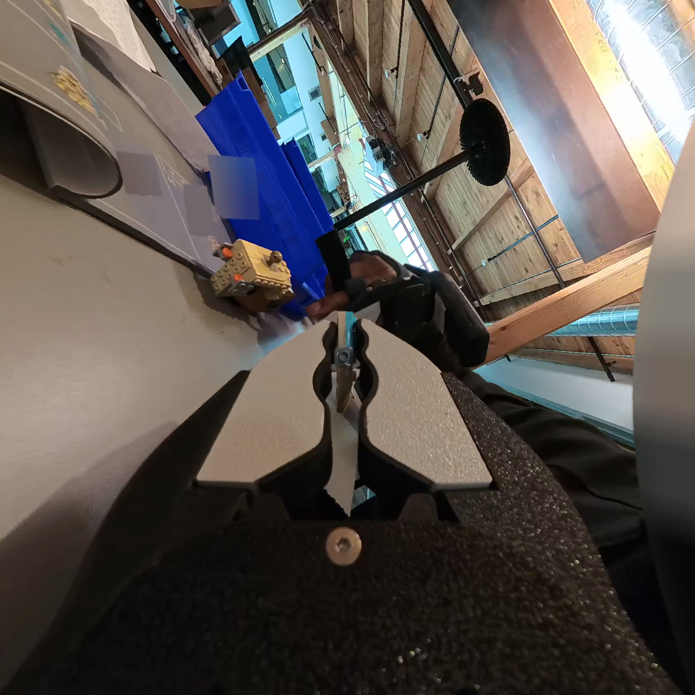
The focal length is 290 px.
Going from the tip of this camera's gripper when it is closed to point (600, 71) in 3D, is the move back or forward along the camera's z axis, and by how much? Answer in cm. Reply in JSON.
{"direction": "forward", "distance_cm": 162.2}

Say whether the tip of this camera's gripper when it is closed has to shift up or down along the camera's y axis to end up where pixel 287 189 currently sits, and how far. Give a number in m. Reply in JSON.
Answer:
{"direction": "up", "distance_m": 0.184}

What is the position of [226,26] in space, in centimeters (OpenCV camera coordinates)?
(-89.6, -238.3, 216.3)

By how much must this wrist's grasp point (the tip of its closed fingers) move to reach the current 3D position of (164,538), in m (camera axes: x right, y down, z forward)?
(-0.033, 0.046, -0.090)

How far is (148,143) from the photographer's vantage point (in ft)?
0.839

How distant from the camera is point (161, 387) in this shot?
5.38 inches

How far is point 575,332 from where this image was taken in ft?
8.872

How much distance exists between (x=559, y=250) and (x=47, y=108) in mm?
4498

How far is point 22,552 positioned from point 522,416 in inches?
17.49

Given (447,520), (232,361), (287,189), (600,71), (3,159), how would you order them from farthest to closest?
(600,71), (287,189), (232,361), (3,159), (447,520)

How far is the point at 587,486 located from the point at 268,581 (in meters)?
0.369

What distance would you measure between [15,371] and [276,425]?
82mm

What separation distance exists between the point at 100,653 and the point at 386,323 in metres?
0.292

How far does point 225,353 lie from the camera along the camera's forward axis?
0.207m

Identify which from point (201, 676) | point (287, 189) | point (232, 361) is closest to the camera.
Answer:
point (201, 676)

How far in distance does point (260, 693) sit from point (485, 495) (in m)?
0.048

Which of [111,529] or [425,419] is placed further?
[425,419]

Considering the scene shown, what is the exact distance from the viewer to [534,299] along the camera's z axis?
4.373 metres

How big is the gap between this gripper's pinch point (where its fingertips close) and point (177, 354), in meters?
0.095

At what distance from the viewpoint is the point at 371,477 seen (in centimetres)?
7.2

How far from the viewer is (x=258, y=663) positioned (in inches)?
1.48

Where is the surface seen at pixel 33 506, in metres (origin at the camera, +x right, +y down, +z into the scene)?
(-0.082, 0.041, 0.076)

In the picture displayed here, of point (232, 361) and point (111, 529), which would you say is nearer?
point (111, 529)

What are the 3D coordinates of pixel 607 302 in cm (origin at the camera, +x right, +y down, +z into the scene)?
(151.2, -26.2, 169.3)

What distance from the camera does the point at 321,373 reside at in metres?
0.097

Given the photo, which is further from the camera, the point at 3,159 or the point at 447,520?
the point at 3,159

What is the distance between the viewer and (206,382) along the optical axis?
171 millimetres
